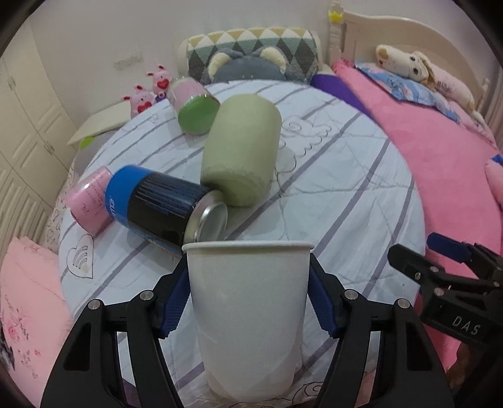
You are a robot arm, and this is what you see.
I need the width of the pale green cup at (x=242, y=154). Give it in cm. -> The real width of the pale green cup at (x=242, y=154) is roughly 6.9 centimeters.
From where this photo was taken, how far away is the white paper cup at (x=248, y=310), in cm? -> Looking through the camera, the white paper cup at (x=248, y=310) is about 7.7 centimeters away.
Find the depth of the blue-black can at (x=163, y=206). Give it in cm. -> From the lens, the blue-black can at (x=163, y=206) is about 12.9 centimeters away.
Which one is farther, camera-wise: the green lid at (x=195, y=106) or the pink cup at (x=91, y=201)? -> In terms of distance to the camera, between the green lid at (x=195, y=106) and the pink cup at (x=91, y=201) the larger belongs to the green lid.
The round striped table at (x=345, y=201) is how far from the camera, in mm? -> Relative to the camera, the round striped table at (x=345, y=201) sits at a depth of 179 millimeters.
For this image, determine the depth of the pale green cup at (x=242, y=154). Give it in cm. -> The camera sees the pale green cup at (x=242, y=154) at a depth of 15.3 centimeters.
